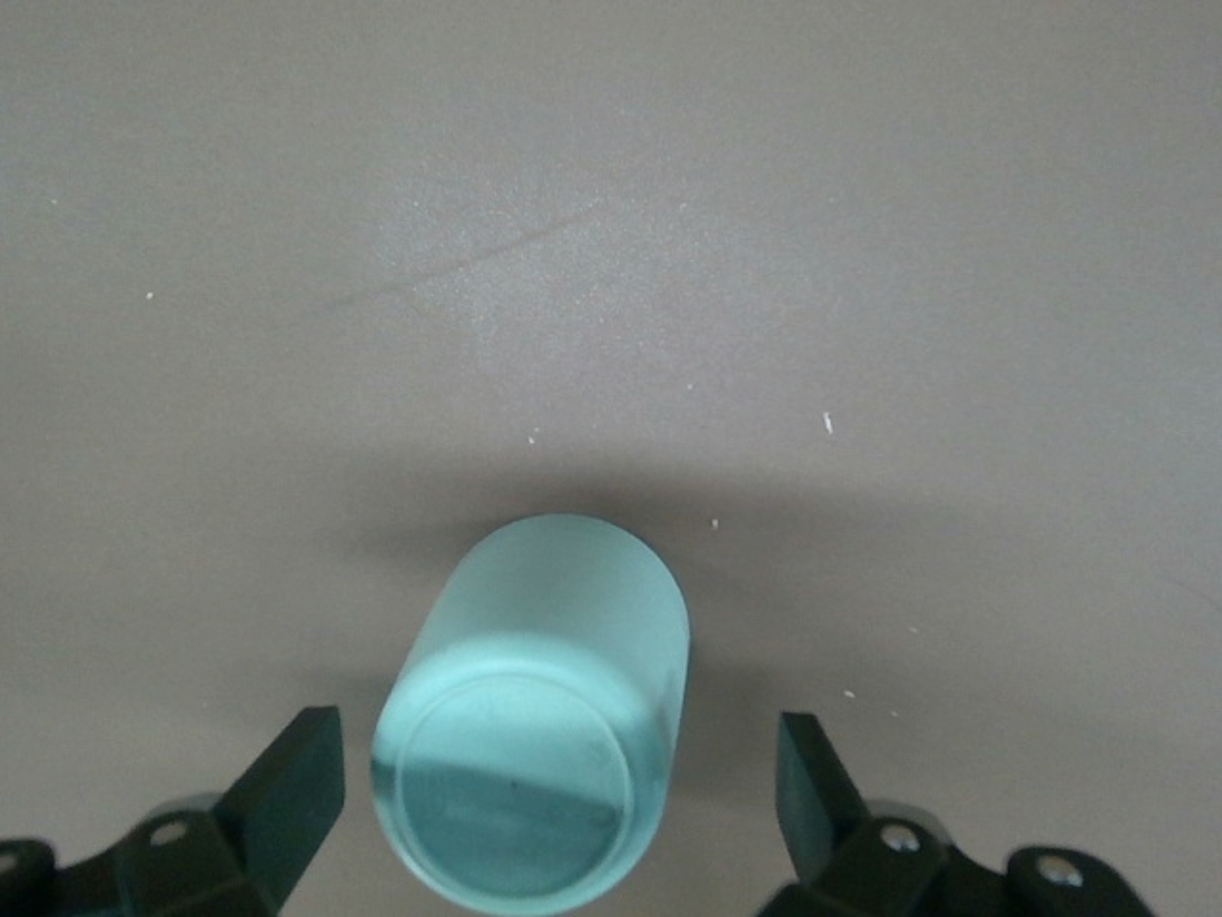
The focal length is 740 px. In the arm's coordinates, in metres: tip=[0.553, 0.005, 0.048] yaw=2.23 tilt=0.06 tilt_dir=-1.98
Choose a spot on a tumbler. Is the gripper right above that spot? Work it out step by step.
Tumbler: pixel (533, 717)
Where the gripper would land: (567, 730)
Error right in the image ≈ -0.003 m
Error up in the image ≈ 0.015 m
Image right, in the arm's axes = (cos(yaw), sin(yaw)) = (cos(2.23), sin(2.23)) = (-0.612, 0.790)
Image up, in the arm's axes = (-sin(yaw), cos(yaw)) = (-0.790, -0.612)
Move = error right × image right + error up × image up = -0.003 × (-0.612, 0.790) + 0.015 × (-0.790, -0.612) = (-0.010, -0.012) m
New position = tip + move = (0.553, 0.005) + (-0.010, -0.012) = (0.543, -0.007) m
Distance to move = √((-0.010)² + (-0.012)²) = 0.016 m
Lined up (within 0.02 m)? 0.016 < 0.02, so yes
